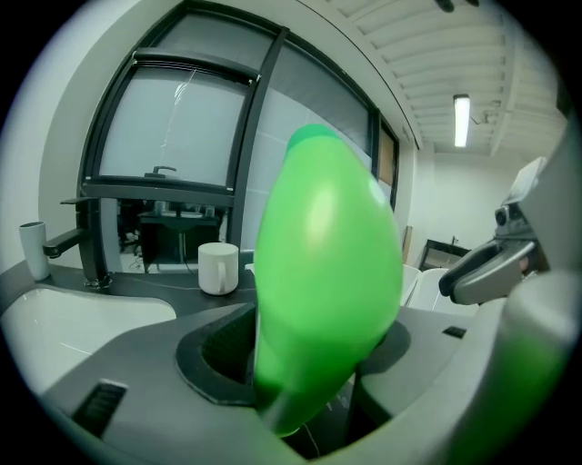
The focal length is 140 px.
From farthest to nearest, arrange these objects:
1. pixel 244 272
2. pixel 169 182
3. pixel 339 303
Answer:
pixel 169 182, pixel 244 272, pixel 339 303

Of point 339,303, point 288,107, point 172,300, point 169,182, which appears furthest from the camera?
point 288,107

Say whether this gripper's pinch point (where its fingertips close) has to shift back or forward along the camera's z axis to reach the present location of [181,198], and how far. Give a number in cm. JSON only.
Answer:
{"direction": "forward", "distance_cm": 45.2}

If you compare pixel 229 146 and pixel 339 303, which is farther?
pixel 229 146

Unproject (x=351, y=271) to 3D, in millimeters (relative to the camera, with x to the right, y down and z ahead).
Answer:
(24, 17, 53)

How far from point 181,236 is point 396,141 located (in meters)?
3.307

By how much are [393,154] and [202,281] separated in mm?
3010

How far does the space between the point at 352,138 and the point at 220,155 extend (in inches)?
55.13

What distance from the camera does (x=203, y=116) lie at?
0.565 m

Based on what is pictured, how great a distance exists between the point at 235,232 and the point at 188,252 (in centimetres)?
31.5

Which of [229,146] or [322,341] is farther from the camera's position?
[229,146]

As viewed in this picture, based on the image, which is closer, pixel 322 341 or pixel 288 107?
pixel 322 341

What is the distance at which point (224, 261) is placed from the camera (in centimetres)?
23.5

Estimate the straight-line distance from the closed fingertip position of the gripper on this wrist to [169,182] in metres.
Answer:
0.814

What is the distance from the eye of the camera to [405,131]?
1.482m

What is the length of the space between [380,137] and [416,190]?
4.345ft

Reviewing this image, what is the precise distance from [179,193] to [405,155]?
3.175m

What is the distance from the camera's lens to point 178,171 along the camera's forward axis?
1.896 feet

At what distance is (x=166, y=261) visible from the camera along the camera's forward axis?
63.1 centimetres

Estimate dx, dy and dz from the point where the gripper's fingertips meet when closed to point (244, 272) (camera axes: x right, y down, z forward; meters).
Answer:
(-0.141, 0.063, 0.244)

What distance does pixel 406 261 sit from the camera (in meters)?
2.356

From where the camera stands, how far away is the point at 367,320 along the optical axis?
54 millimetres

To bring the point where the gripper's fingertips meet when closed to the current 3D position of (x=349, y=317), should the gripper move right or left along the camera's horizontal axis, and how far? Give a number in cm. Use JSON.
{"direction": "right", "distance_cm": 1.7}

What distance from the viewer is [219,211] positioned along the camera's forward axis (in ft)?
2.416

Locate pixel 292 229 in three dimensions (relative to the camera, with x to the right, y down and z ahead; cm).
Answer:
(0.0, 0.0, 5.6)

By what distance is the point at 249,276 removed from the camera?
0.343 metres

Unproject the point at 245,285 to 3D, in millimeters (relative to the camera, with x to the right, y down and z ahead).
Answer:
(-110, 130, 300)
